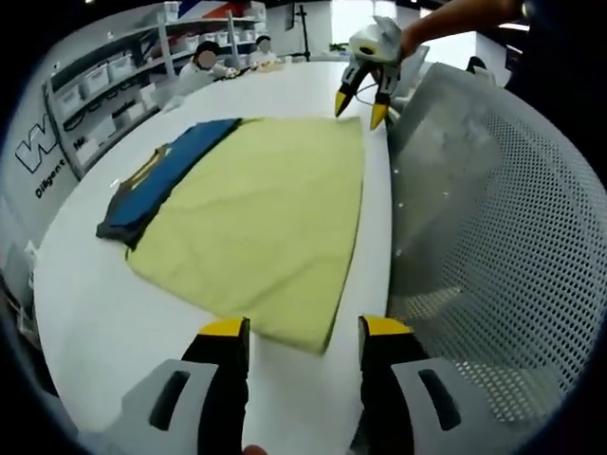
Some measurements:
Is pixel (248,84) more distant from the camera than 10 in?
Yes.

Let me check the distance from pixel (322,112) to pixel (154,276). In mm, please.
411 mm.

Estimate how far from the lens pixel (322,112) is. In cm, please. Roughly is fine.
38 cm.

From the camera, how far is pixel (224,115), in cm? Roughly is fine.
44 cm.

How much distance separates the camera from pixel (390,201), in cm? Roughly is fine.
20 cm.

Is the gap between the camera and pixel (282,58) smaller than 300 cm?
Yes.

